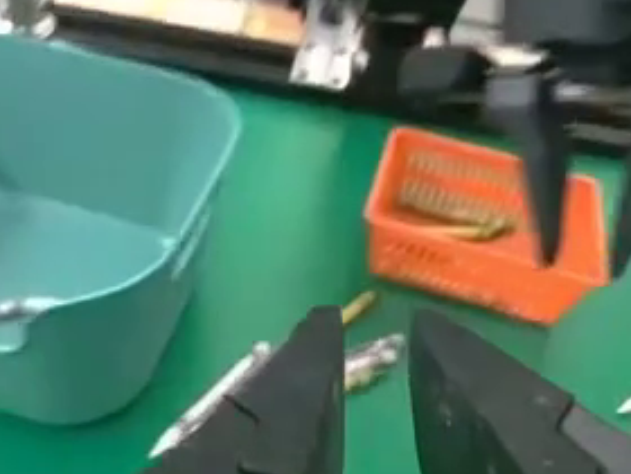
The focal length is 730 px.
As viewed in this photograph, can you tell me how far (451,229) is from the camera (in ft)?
1.750

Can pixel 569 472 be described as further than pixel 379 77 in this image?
No

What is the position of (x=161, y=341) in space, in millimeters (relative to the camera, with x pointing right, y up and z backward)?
(-83, -56, -396)

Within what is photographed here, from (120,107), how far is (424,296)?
0.755 feet

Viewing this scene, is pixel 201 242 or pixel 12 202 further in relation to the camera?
pixel 12 202

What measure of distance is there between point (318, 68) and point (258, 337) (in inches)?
11.83

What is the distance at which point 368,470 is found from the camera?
38.8 centimetres

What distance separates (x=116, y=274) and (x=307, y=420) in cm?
40.7

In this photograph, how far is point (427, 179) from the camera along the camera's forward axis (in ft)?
1.806

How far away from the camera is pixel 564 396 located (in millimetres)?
77

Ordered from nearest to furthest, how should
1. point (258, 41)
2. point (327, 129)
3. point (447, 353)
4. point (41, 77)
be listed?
1. point (447, 353)
2. point (41, 77)
3. point (327, 129)
4. point (258, 41)

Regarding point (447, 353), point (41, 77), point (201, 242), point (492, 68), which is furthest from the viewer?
point (41, 77)

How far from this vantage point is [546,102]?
33.5cm

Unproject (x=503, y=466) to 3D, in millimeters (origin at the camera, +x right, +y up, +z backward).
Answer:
(18, -21, -69)

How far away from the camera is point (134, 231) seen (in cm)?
48.6

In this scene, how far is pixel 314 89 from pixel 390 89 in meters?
0.068

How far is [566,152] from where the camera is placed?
35.0 centimetres

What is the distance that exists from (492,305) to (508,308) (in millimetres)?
10

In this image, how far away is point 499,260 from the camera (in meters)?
0.460

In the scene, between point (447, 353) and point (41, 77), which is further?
point (41, 77)

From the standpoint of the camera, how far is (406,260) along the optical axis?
48.0 cm

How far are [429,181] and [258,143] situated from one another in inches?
5.63

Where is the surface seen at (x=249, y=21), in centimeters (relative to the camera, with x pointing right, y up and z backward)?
(-6.8, 22.1, -74.2)
